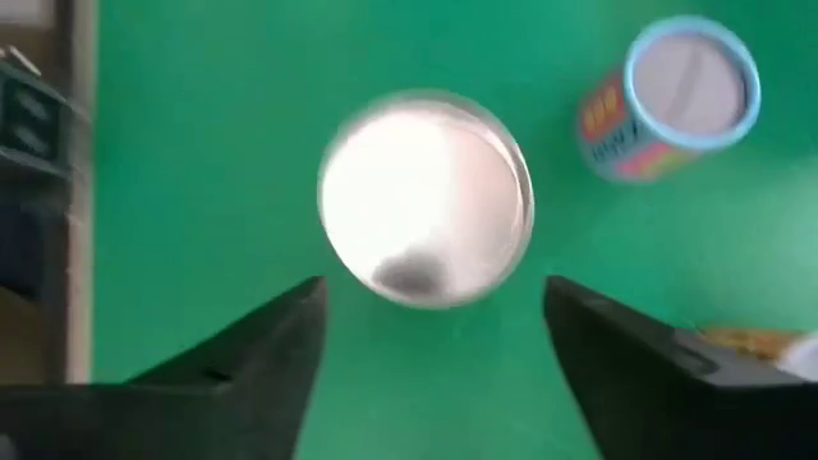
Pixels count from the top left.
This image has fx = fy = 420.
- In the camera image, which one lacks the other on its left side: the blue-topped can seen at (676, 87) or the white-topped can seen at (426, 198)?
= the white-topped can
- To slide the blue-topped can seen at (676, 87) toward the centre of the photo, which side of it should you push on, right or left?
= right
